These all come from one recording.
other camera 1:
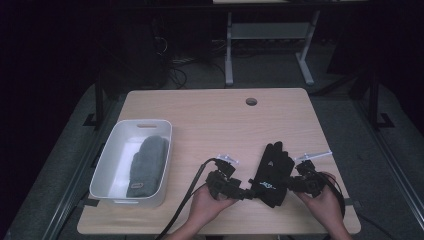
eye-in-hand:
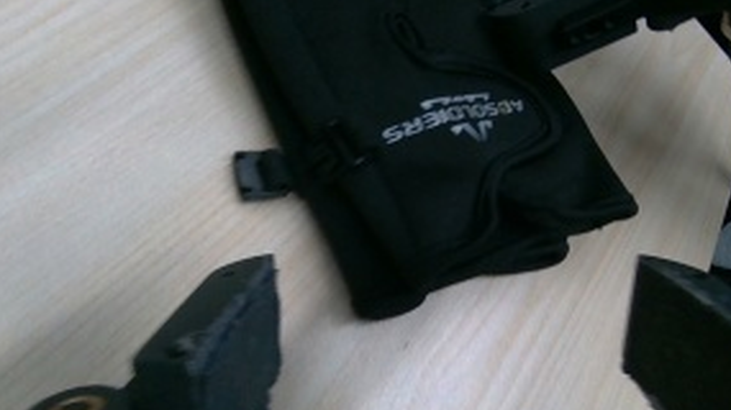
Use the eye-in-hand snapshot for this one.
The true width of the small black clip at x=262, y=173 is 13mm.
